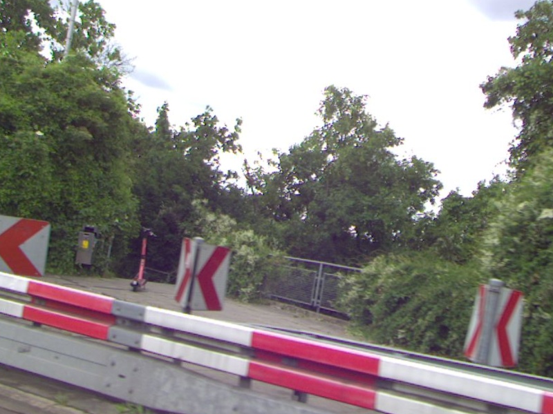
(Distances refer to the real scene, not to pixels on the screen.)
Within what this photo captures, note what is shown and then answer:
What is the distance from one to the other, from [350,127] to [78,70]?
11.9 m

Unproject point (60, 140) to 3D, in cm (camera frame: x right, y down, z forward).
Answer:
(-497, -146, 1587)

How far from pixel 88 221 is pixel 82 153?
1.61 m

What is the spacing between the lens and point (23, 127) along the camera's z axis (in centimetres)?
1510

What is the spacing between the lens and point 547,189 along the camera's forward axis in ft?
29.0

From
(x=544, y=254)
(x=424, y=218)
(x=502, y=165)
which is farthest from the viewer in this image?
(x=424, y=218)

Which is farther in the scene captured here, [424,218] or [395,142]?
[424,218]

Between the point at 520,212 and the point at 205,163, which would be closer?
the point at 520,212

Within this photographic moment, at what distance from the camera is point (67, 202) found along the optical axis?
16165mm

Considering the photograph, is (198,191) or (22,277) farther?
(198,191)

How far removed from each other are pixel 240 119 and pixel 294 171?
3.28 meters

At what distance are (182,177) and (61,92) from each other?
190 inches

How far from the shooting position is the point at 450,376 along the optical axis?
823 cm

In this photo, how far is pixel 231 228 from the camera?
19699 mm

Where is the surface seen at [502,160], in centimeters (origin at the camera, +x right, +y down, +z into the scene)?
(946, -186, 2849)

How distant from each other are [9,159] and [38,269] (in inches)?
365

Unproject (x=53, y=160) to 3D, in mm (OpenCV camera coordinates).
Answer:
(-5135, -1017, 15848)

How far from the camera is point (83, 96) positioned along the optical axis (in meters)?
16.3

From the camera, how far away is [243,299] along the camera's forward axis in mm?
15284

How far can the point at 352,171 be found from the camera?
2445cm

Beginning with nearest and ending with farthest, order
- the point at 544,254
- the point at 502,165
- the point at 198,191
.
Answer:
the point at 544,254
the point at 198,191
the point at 502,165

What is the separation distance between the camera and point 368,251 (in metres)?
27.0

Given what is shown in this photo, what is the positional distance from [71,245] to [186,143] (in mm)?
7353
